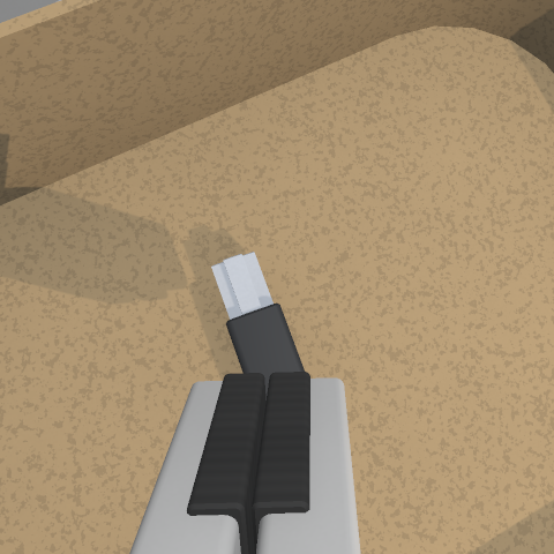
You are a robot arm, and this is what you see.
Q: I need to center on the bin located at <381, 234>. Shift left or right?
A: Right
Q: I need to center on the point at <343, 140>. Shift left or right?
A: Right
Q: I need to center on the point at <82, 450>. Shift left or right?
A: Left
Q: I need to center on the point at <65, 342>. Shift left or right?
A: Left
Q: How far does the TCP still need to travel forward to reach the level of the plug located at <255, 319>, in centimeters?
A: Approx. 3.5 cm
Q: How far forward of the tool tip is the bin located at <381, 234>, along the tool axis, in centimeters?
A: Approx. 6.2 cm
